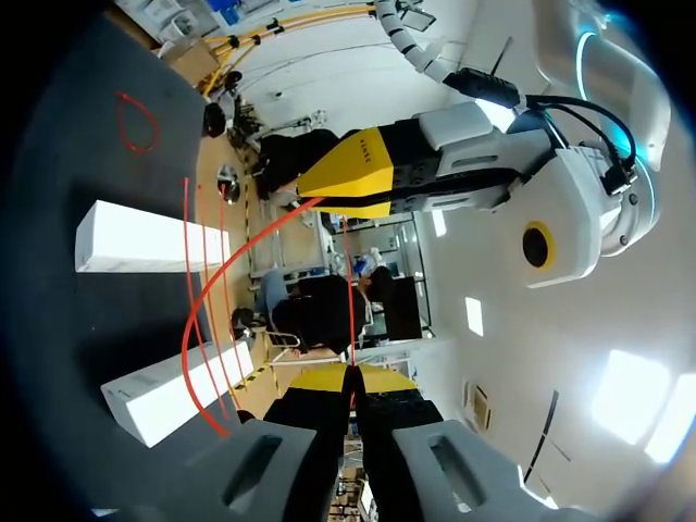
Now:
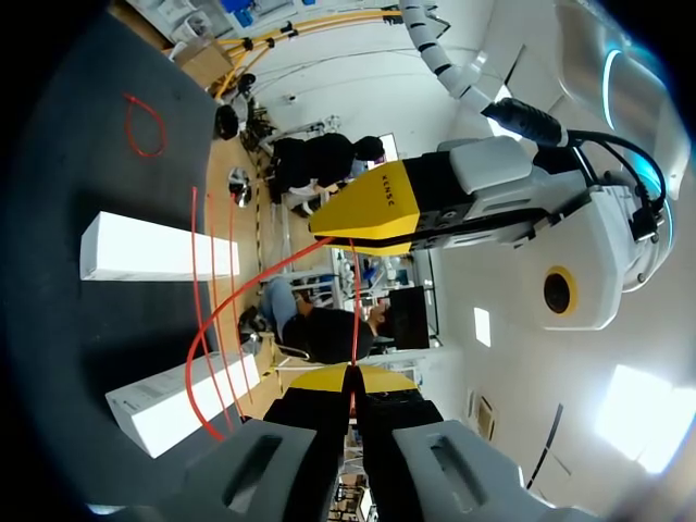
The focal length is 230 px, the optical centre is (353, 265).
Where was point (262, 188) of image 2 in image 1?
[250, 185]
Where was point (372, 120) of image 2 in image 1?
[358, 114]
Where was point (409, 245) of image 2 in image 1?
[389, 205]
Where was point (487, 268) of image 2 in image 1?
[477, 257]
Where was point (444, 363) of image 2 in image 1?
[437, 354]
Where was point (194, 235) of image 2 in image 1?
[186, 227]
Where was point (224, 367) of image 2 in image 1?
[218, 354]
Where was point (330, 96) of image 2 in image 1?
[316, 91]
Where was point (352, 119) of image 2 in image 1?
[339, 113]
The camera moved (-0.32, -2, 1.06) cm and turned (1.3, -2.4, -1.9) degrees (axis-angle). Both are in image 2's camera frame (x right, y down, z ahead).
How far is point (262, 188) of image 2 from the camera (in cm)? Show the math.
Match in image 1: (250, 185)
Lens distortion: too large to triangulate
Estimated depth ≈ 224.9 cm
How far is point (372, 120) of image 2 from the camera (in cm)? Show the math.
Match in image 1: (358, 114)
Lens distortion: too large to triangulate
Estimated depth ≈ 286.5 cm
